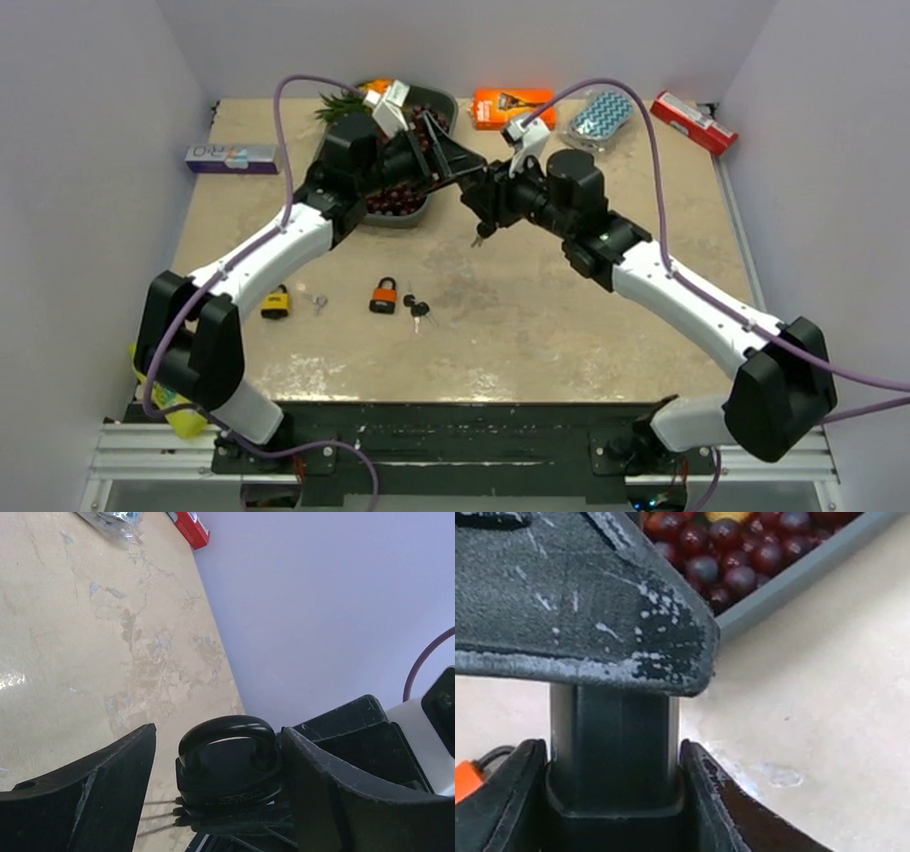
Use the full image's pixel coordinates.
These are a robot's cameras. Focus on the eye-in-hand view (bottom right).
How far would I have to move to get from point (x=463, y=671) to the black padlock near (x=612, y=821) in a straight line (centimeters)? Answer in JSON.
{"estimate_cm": 3.4}

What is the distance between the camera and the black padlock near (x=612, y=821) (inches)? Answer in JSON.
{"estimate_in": 3.9}

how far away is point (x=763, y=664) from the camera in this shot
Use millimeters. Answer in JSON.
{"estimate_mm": 414}

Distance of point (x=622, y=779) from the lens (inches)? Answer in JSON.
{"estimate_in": 4.0}

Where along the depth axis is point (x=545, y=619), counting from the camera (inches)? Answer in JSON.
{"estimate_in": 3.5}

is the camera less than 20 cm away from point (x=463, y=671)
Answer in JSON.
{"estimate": true}

